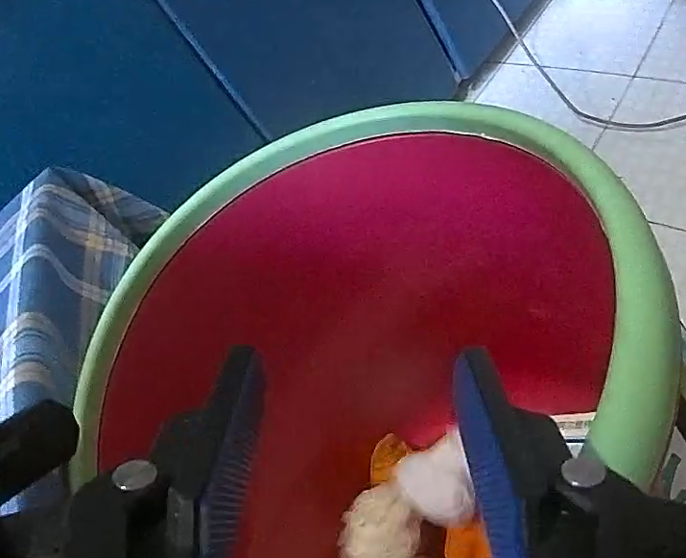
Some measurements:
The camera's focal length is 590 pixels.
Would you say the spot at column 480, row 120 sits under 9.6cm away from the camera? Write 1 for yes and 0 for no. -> 0
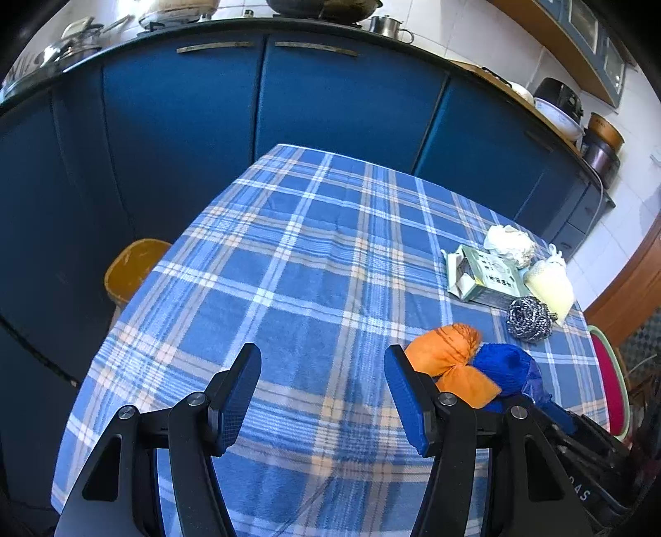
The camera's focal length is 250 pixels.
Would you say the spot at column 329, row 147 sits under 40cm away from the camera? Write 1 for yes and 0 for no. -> 0
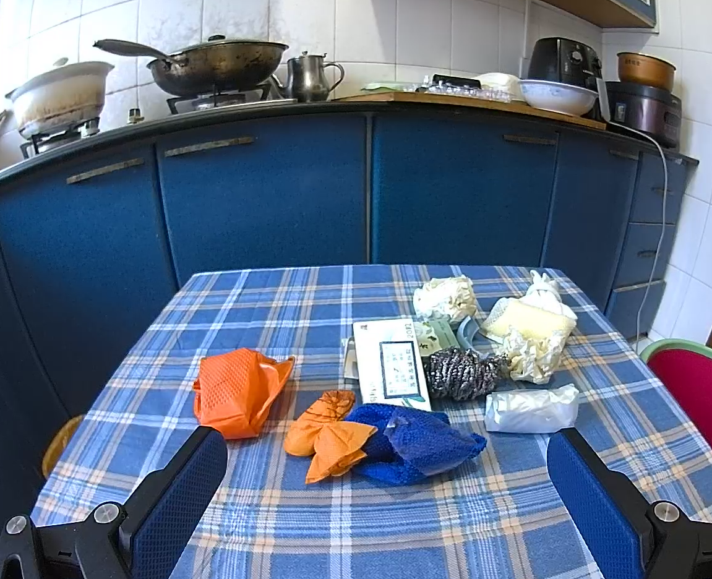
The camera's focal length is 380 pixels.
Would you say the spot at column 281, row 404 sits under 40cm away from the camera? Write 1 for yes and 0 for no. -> 1
